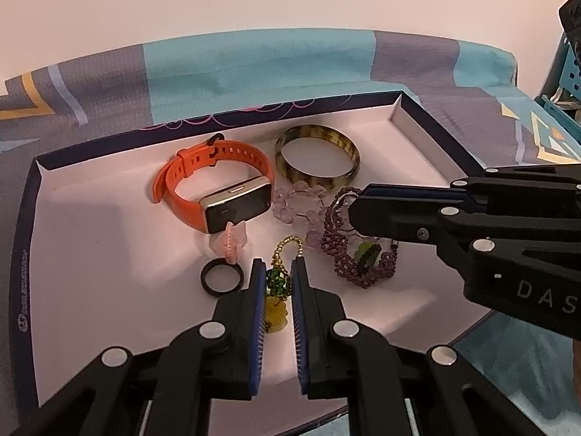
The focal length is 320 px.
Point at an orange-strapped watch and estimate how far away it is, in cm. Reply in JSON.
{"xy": [240, 201], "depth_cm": 17.0}
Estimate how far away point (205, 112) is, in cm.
27.4
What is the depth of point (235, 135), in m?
0.220
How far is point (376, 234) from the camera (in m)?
0.136
